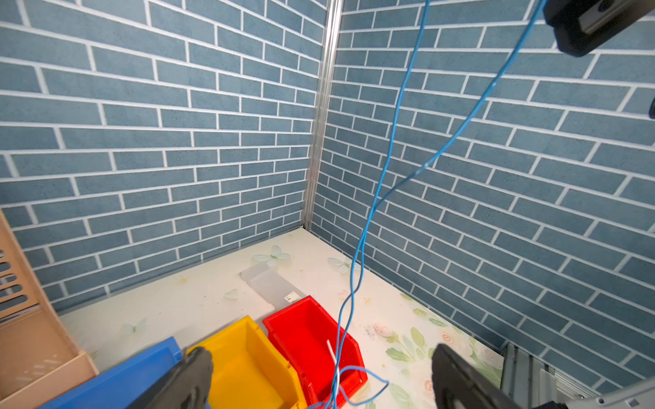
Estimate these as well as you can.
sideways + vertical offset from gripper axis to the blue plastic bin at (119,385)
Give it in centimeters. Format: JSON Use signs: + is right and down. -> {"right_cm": -25.8, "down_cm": 22.3}
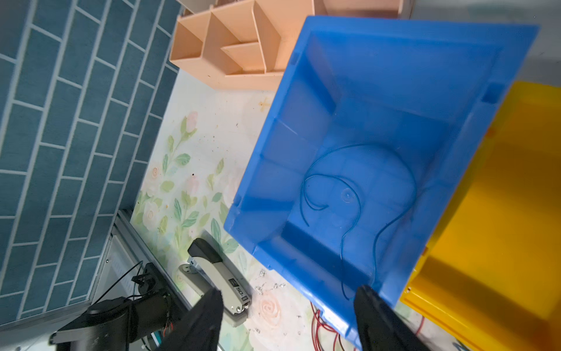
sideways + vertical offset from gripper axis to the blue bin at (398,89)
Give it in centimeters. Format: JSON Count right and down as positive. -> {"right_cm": 11.0, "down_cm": -7.7}
